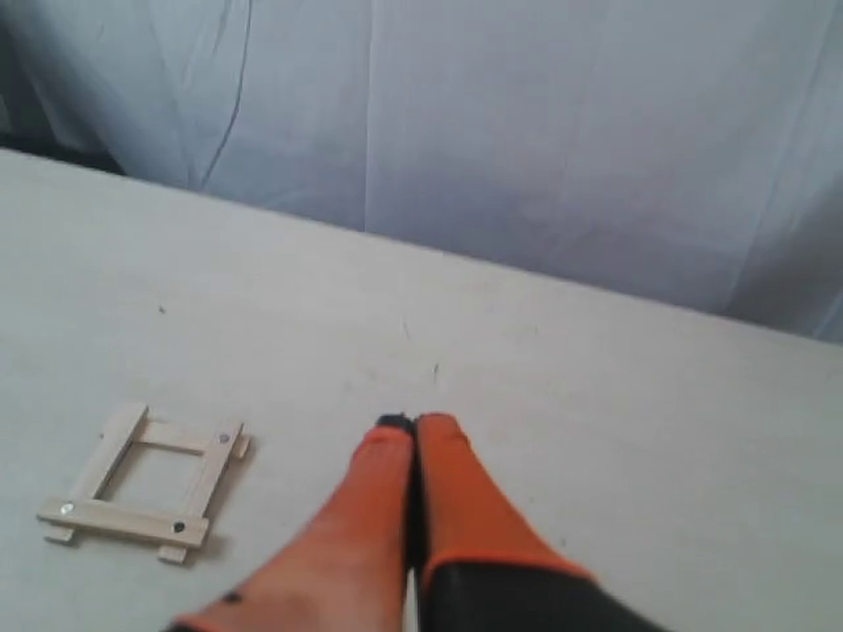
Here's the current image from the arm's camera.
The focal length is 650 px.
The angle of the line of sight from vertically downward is 49°.
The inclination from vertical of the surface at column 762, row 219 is 1°.
